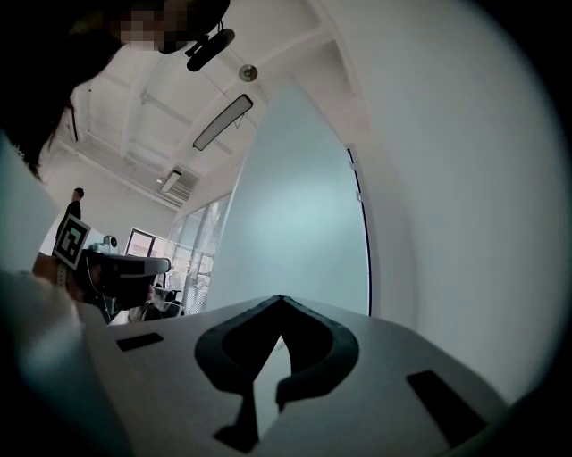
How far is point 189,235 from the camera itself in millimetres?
2537

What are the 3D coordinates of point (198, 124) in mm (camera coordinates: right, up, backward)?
(-1743, 2109, -2058)

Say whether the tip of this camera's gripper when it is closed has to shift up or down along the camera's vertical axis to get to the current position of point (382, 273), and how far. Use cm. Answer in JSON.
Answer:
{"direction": "down", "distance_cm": 22.3}

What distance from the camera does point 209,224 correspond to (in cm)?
214.6

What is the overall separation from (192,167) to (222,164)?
1.141 meters

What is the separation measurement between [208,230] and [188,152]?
2350mm

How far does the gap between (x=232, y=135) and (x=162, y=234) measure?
378.8cm

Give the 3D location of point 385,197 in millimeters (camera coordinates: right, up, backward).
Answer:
(725, 221, -830)

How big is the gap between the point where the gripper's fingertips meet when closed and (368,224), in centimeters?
95.6

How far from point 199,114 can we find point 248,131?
40.93 inches

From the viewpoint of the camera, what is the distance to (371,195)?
90.0 cm

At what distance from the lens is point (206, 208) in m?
2.451

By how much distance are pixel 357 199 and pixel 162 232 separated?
5.245m

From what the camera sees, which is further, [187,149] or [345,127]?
[187,149]

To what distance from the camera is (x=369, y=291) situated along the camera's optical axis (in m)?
0.710

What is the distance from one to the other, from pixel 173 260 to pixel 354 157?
3960mm

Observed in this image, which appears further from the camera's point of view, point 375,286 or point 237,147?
point 237,147

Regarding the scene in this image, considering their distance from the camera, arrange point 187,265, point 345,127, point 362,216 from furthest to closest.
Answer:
1. point 187,265
2. point 345,127
3. point 362,216

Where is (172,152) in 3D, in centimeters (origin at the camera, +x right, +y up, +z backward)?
(-290.0, 196.3, -259.4)

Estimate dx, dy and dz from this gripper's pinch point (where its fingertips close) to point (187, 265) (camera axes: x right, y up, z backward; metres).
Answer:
(-1.812, -0.642, -2.046)

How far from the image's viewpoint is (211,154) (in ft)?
9.412

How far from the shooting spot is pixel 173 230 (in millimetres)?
3463

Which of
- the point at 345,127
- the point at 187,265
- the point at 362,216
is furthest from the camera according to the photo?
the point at 187,265

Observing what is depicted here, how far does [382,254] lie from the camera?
0.734m

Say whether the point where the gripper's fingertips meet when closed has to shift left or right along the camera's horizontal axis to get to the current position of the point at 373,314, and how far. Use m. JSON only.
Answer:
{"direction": "right", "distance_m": 0.532}

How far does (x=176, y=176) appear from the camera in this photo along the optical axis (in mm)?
2363

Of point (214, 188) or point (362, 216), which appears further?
point (214, 188)
